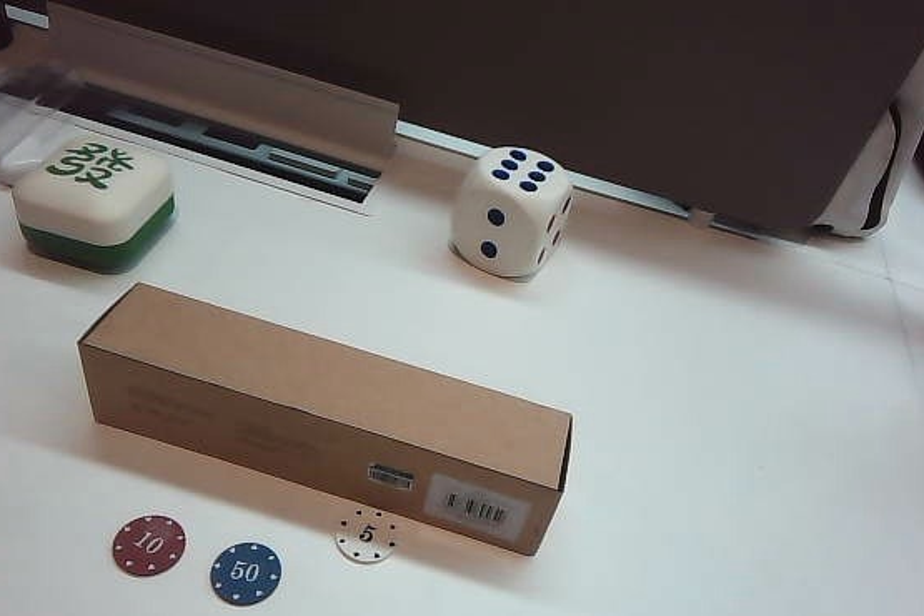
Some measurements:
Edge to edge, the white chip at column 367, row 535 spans 35 mm.
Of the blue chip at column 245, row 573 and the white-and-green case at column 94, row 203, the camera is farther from the white-and-green case.
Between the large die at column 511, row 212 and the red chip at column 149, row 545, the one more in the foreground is the red chip.
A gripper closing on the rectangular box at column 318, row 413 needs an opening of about 91 mm.
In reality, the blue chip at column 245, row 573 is 39 mm wide.
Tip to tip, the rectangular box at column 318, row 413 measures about 292 mm.
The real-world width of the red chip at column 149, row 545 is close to 40 mm.
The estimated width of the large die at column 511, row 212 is 98 mm.
